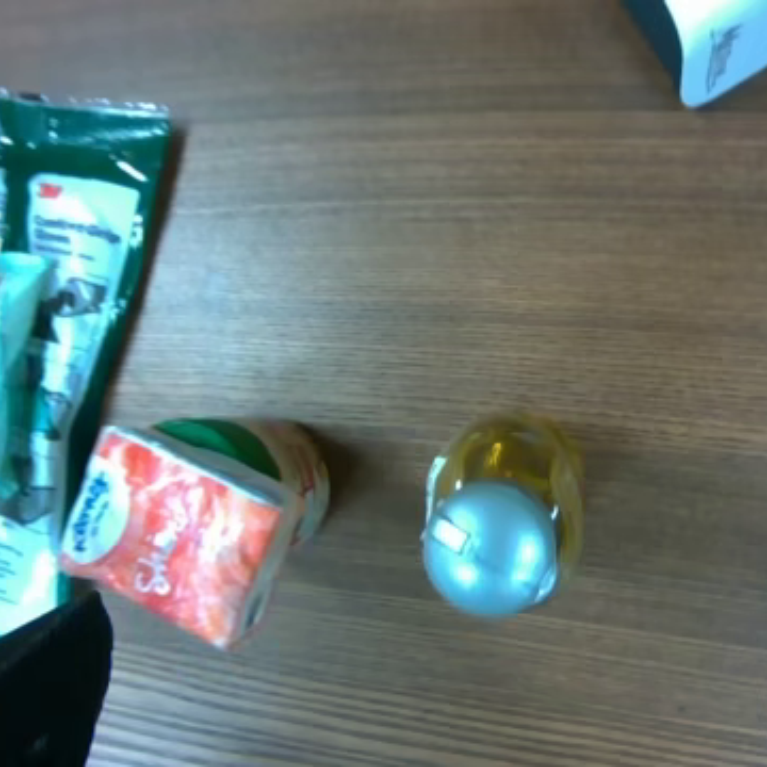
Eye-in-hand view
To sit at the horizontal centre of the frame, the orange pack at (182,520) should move right.
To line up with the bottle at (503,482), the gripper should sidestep right.
